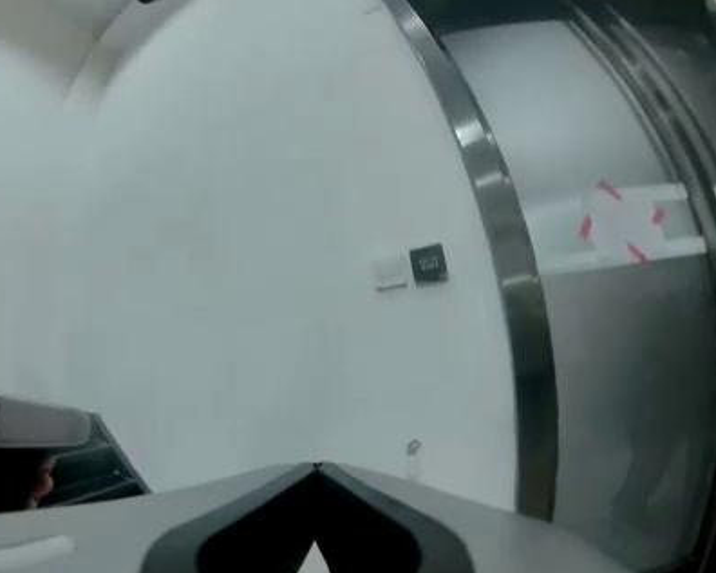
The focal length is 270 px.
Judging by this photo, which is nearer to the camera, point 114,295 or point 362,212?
point 362,212

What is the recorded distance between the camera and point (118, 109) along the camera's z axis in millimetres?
1513

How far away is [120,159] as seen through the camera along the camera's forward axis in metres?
1.286

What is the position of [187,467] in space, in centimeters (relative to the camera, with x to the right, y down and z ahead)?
(-64.3, 67.6, 77.5)

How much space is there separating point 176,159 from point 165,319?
747mm

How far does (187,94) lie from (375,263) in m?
1.434

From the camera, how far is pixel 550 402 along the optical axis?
541mm

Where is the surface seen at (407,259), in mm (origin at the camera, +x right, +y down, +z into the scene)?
(131, -73, 729)

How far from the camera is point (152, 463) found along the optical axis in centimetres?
82.0

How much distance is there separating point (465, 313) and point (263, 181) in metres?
0.772

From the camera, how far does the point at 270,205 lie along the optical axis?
0.881 m

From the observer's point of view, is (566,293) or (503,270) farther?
(566,293)

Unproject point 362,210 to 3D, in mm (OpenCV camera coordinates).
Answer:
(15, -219, 791)

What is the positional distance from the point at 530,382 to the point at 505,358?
81mm

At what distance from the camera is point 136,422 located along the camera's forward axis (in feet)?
2.893

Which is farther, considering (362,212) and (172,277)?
(172,277)

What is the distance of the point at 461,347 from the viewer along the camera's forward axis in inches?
25.50

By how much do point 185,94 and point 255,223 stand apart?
107.3 centimetres

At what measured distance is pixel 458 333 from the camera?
0.658 m

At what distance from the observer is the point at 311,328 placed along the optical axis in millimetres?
760

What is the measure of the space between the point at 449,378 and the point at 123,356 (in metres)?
1.356

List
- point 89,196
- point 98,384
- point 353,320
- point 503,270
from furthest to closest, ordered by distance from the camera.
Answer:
point 89,196 → point 98,384 → point 353,320 → point 503,270

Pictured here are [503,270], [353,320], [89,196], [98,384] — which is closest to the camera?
[503,270]
